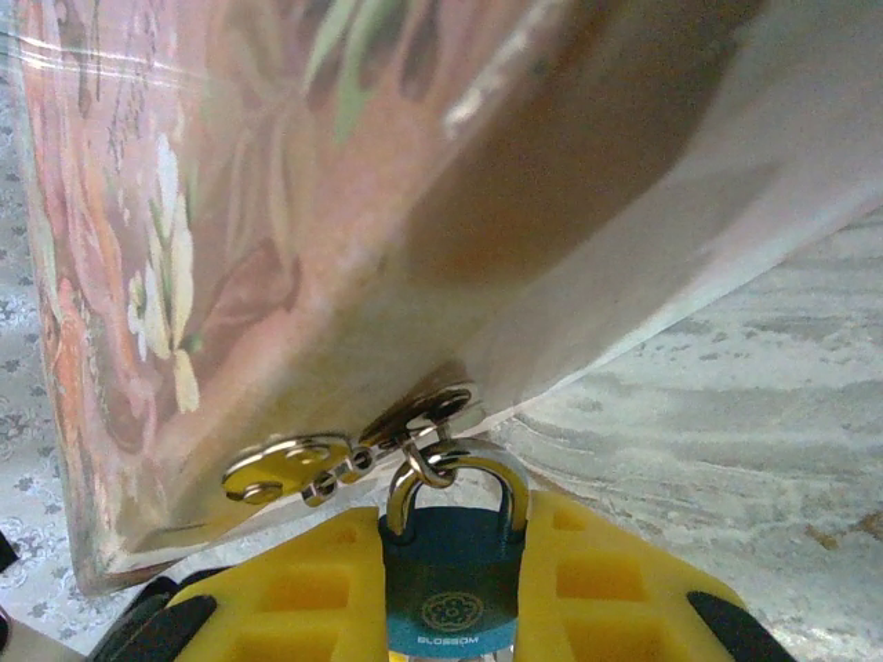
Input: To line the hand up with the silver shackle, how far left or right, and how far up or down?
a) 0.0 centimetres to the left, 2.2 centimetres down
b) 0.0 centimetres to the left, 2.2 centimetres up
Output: b
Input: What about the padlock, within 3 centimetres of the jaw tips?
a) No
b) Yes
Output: b
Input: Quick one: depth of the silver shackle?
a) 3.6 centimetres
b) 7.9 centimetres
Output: b
